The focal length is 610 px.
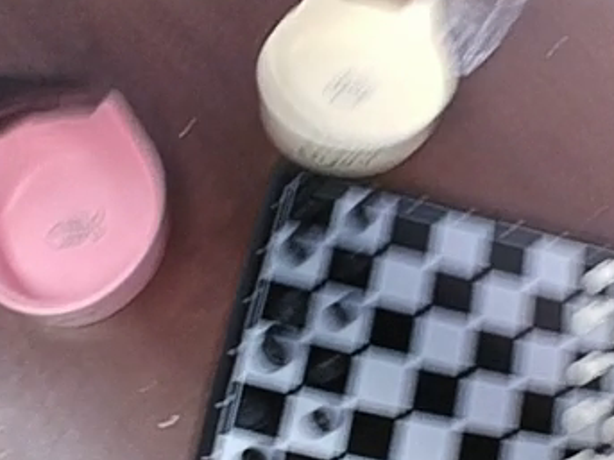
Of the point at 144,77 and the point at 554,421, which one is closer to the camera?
the point at 554,421

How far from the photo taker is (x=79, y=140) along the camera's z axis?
0.388m

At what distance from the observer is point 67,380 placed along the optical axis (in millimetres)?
343

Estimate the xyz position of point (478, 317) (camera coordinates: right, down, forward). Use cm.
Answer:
(10.2, 5.3, 35.1)

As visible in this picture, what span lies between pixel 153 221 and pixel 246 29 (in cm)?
17.9

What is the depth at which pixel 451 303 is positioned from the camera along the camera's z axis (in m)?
0.354

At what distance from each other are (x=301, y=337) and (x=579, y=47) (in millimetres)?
338

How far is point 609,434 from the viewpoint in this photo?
12.73 inches

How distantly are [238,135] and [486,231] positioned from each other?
0.579ft

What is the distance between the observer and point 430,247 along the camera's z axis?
1.207 ft

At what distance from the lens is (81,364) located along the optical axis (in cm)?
34.7

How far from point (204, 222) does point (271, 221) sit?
0.151ft

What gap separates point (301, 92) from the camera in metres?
0.413

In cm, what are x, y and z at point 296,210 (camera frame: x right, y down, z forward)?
(-0.7, -1.2, 37.3)

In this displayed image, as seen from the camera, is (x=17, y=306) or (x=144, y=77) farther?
(x=144, y=77)

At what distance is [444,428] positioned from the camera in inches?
12.80

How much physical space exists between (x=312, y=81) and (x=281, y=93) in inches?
1.32

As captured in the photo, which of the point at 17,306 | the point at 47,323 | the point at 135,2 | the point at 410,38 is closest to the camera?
the point at 17,306

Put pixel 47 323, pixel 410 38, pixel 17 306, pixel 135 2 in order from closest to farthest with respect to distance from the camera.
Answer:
pixel 17 306, pixel 47 323, pixel 410 38, pixel 135 2

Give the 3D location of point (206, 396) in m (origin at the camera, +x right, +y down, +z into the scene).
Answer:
(-0.060, 0.096, 0.344)

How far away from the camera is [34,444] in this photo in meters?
0.327

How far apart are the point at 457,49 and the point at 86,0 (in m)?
0.298

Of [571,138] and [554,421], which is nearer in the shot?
[554,421]
